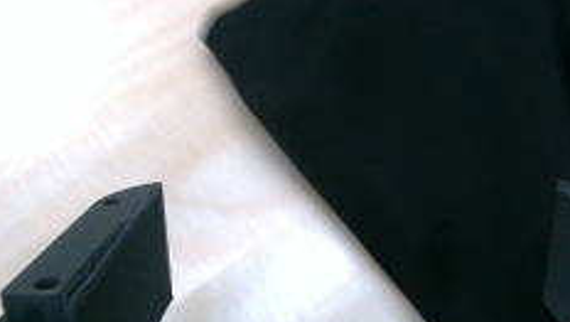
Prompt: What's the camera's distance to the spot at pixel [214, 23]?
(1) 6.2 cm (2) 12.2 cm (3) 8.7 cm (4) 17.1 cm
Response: (4)

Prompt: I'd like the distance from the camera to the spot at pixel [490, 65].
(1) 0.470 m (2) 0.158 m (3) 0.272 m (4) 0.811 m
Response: (2)

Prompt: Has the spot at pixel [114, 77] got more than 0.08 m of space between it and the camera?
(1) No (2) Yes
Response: (2)

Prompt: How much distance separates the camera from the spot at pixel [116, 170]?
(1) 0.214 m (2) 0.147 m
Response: (2)

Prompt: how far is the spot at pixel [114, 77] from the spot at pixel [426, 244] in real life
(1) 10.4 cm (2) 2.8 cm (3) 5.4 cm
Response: (1)

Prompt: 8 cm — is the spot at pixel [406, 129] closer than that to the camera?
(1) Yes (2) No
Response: (2)

